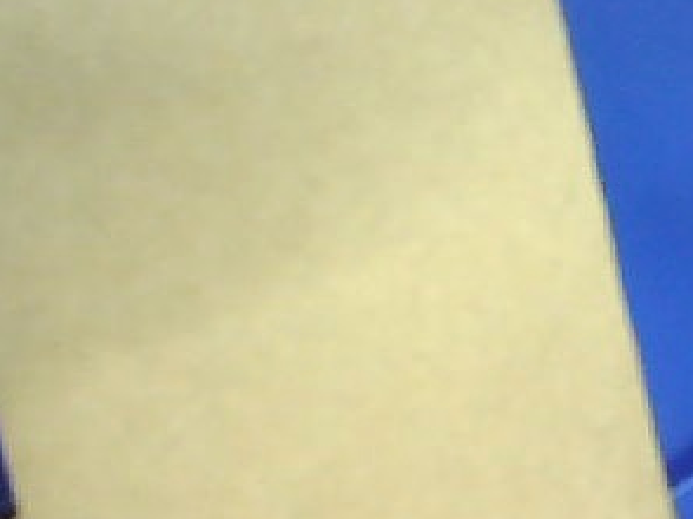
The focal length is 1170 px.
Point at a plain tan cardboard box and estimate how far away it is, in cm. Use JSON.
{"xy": [253, 128], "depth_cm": 9.1}
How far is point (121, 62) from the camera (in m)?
0.091
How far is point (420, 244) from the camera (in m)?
0.092
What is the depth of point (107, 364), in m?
0.092
